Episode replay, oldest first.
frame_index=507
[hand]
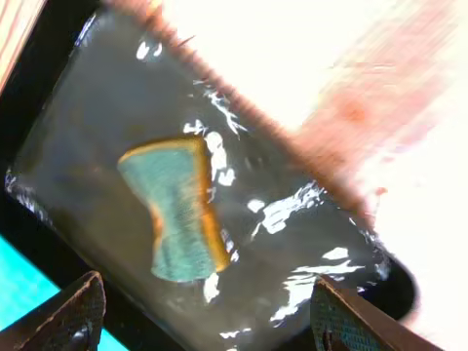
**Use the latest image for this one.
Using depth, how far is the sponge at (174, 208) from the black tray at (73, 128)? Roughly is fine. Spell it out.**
Ten centimetres.

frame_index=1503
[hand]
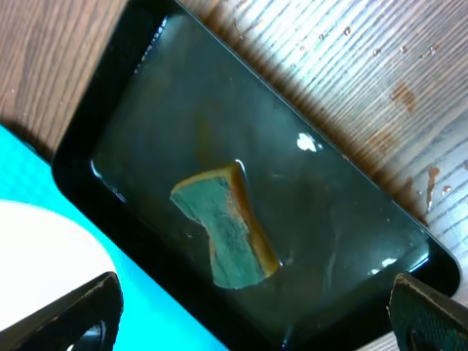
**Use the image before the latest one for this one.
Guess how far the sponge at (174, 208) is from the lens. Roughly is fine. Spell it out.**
Twenty-one centimetres.

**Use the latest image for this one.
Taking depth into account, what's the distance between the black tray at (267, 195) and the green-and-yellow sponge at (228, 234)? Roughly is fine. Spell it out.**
Four centimetres.

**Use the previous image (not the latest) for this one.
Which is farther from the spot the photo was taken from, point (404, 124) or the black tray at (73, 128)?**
The black tray at (73, 128).

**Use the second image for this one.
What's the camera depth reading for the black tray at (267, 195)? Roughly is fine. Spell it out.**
Twenty-five centimetres.

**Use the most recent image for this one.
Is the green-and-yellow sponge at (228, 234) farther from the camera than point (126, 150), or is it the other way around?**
Point (126, 150).

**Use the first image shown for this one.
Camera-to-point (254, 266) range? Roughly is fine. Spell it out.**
Twenty-three centimetres.

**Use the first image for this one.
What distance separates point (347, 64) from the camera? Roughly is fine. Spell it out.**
Nineteen centimetres.

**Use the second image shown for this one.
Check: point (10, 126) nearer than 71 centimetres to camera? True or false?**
True.

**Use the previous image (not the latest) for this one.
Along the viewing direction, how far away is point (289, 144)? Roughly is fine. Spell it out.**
Twenty-one centimetres.

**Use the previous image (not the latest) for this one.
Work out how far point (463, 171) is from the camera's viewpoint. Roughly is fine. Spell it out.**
Twenty centimetres.

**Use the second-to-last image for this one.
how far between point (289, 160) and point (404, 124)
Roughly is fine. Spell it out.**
Seven centimetres.

